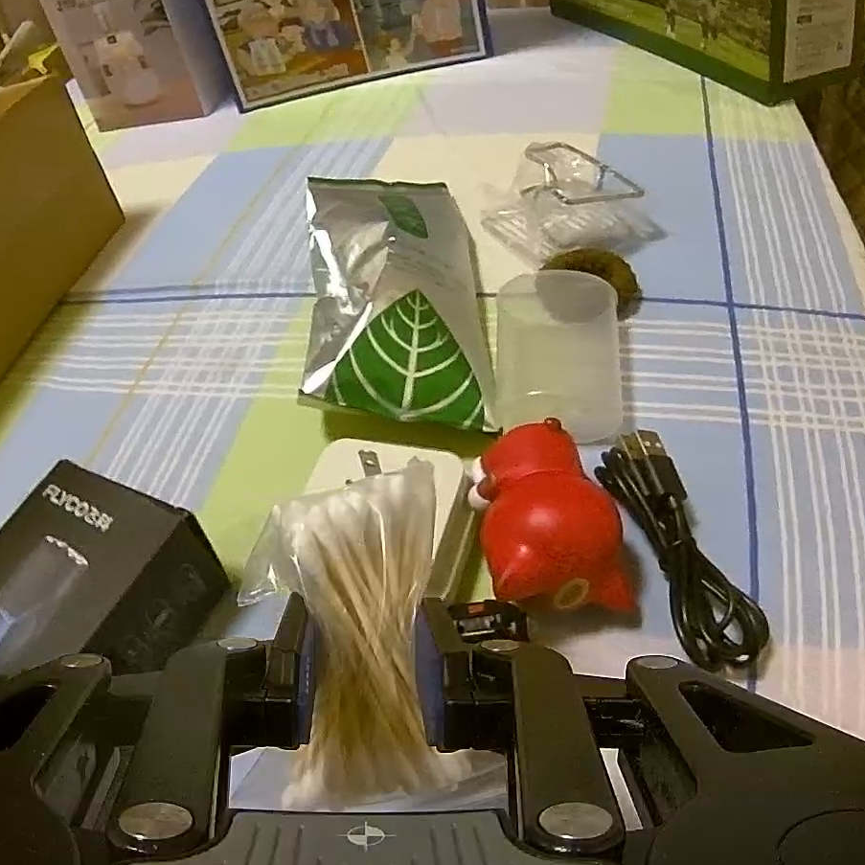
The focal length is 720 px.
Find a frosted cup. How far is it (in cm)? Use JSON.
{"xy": [559, 330], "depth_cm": 32.4}
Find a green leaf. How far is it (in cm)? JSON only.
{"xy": [405, 370], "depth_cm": 29.3}
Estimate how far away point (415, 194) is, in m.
0.376
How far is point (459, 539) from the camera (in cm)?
24.7
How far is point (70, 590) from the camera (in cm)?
23.4
